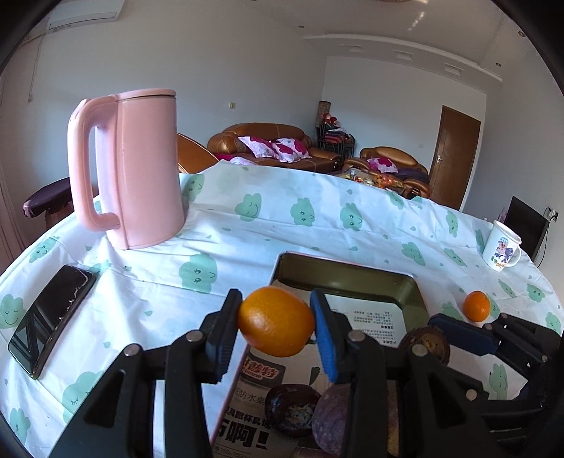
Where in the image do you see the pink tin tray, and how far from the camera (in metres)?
[347, 277], 0.215 metres

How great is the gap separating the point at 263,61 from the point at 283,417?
143.77 inches

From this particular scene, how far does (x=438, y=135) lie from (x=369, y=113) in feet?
4.889

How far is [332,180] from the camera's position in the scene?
41.1 centimetres

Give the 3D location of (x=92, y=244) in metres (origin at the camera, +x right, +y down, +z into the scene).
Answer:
(-0.285, 0.005, 0.245)

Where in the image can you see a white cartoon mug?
(501, 247)

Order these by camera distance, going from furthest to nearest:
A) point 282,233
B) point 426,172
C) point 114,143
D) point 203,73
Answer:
point 426,172 > point 203,73 > point 282,233 > point 114,143

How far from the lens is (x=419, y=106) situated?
2.887m

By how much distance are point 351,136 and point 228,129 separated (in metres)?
2.678

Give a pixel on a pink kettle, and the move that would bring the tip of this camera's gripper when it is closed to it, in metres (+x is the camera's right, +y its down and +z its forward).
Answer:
(136, 169), offset (-0.175, -0.124, 0.087)

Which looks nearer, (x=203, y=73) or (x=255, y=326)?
(x=255, y=326)

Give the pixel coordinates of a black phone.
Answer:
(53, 317)

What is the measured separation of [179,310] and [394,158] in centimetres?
413.0

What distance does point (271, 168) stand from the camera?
16.38 inches

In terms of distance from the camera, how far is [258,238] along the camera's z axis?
0.970 feet

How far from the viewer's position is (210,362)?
2.66 inches

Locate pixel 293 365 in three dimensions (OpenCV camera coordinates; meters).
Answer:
(0.014, 0.100, 0.152)

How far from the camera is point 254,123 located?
105.84 inches

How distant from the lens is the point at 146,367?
0.197ft

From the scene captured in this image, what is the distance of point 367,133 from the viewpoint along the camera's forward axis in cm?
373.6

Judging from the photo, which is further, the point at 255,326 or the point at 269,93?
the point at 269,93
